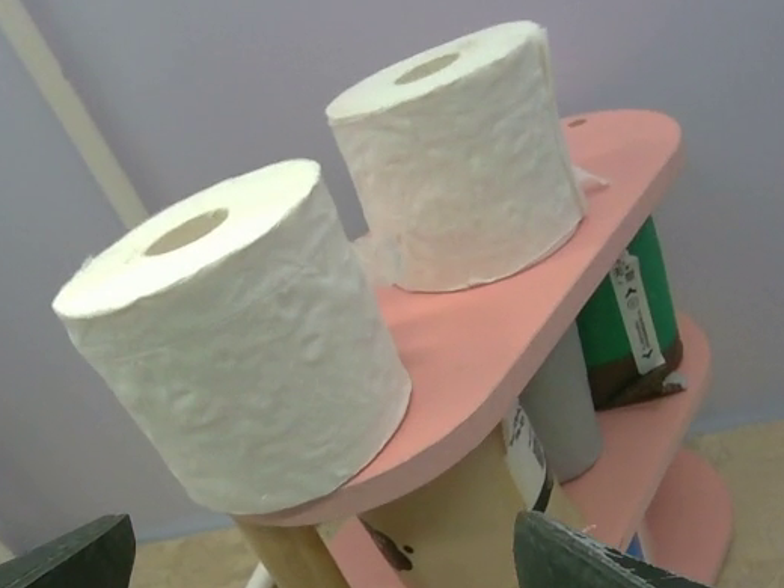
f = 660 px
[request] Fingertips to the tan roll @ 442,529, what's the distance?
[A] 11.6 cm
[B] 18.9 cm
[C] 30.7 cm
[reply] B
